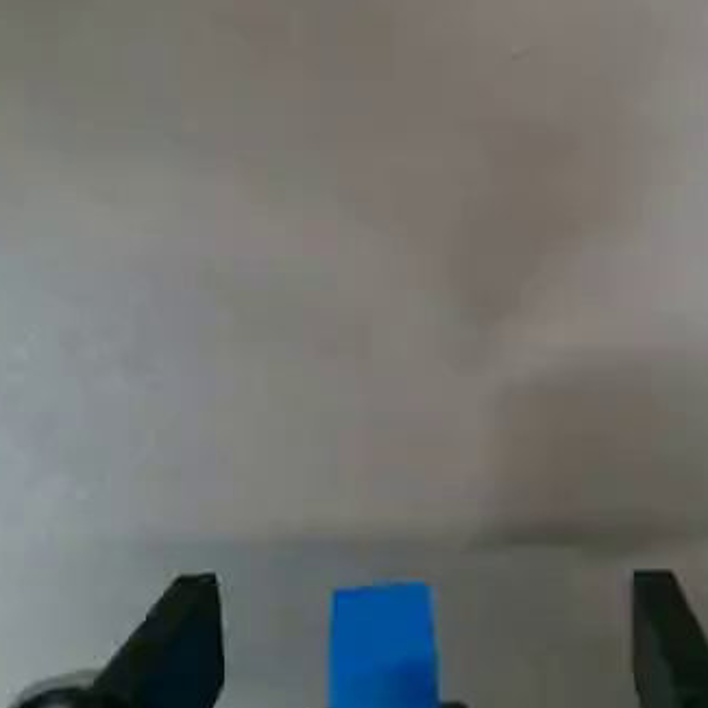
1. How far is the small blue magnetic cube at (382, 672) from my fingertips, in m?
0.018 meters
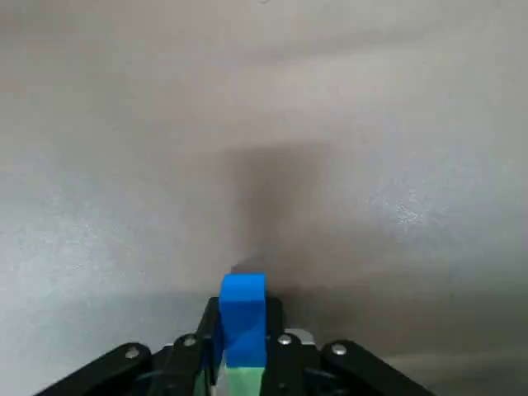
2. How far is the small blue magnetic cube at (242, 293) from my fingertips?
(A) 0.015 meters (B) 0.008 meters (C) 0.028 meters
(C)
